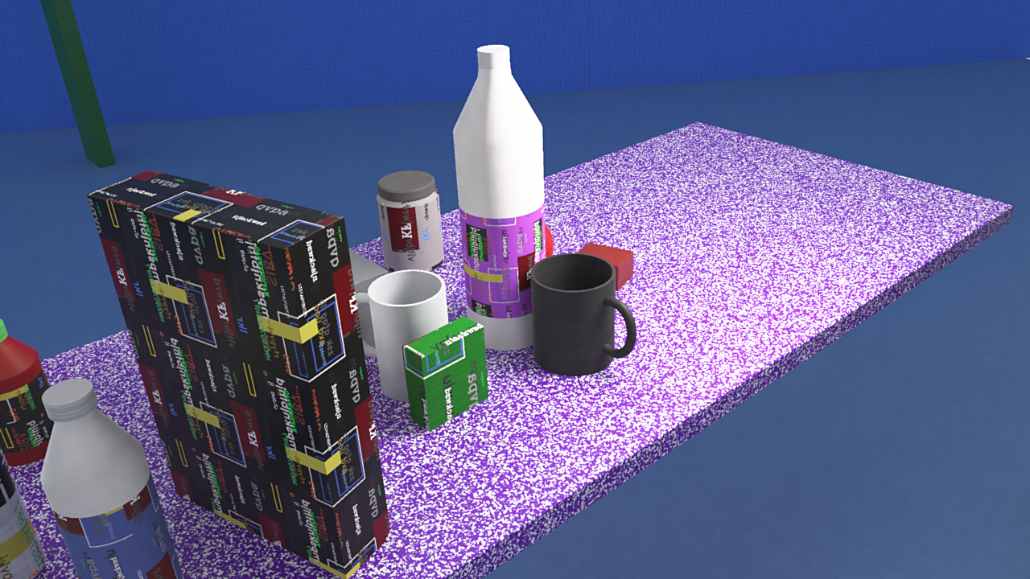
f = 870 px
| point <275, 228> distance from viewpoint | 55.1 centimeters |
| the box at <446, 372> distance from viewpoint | 80.4 centimeters |
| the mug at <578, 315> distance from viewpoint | 85.1 centimeters |
